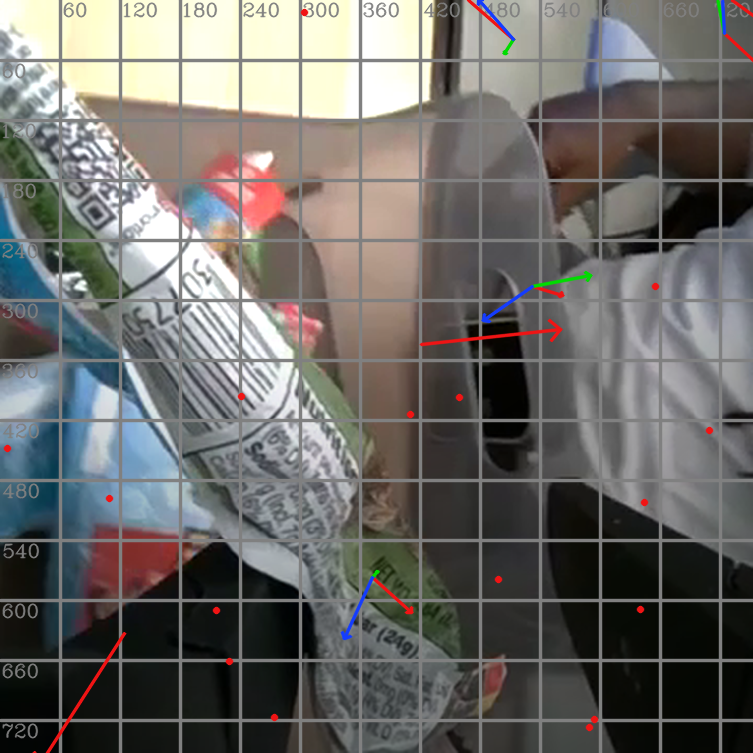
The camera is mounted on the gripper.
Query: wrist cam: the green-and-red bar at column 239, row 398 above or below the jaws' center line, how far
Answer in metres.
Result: 0.031 up
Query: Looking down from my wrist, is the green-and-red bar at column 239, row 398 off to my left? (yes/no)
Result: yes
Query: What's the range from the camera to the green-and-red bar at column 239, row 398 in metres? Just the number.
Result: 0.067
